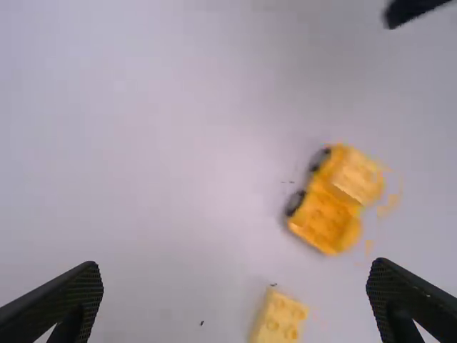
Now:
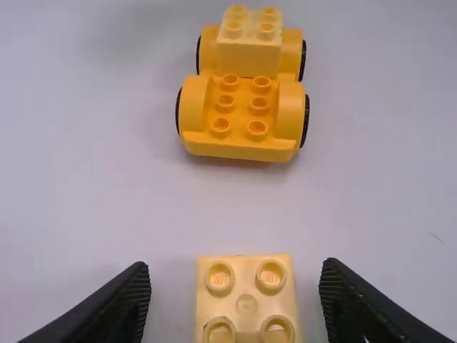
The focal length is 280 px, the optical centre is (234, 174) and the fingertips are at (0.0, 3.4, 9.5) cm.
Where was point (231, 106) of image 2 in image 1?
[320, 219]
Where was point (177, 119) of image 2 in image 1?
[291, 211]
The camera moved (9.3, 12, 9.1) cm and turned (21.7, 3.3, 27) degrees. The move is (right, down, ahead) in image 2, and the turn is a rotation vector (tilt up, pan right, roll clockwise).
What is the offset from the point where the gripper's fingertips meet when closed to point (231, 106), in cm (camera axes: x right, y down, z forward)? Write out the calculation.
Same point in image 1: (320, 219)
Lens distortion: small
With the camera's turn undone = (320, 219) rotated by (-21.7, -3.3, -27) degrees = (350, 287)
Shift in y = 287 − 106 = 181 px
Pixels from centre = 287 − 174 = 113 px
Depth = (focal length × move down − pixels from centre × move ahead) / shift = (280 × 12 − 113 × 9.1) / 181 = (3360 − 1028.3) / 181 = 2331.7 / 181 = 12.9 cm
Right of the camera = (x − centre x) × depth / focal length = (231 − 234) × 12.9 / 280 = -0.1 cm
Down from the camera = (y − centre y) × depth / focal length = (106 − 174) × 12.9 / 280 = -3.1 cm
From the fingertips = (right, down, depth) − fingertips = (-0.1, -3.1, 12.9) − (0.0, 3.4, 9.5) = (-0.1, -6.5, 3.4) cm
Between the fingers? no
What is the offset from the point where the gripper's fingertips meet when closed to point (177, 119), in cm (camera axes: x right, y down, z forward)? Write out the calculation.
Same point in image 1: (291, 211)
Lens distortion: small
With the camera's turn undone = (291, 211) rotated by (-21.7, -3.3, -27) degrees = (318, 294)
Shift in y = 294 − 119 = 175 px
Pixels from centre = 294 − 174 = 120 px
Depth = (focal length × move down − pixels from centre × move ahead) / shift = (280 × 12 − 120 × 9.1) / 175 = (3360 − 1092) / 175 = 2268 / 175 = 13.0 cm
Right of the camera = (x − centre x) × depth / focal length = (177 − 234) × 13.0 / 280 = -2.6 cm
Down from the camera = (y − centre y) × depth / focal length = (119 − 174) × 13.0 / 280 = -2.6 cm
From the fingertips = (right, down, depth) − fingertips = (-2.6, -2.6, 13.0) − (0.0, 3.4, 9.5) = (-2.6, -6.0, 3.5) cm
Between the fingers? no
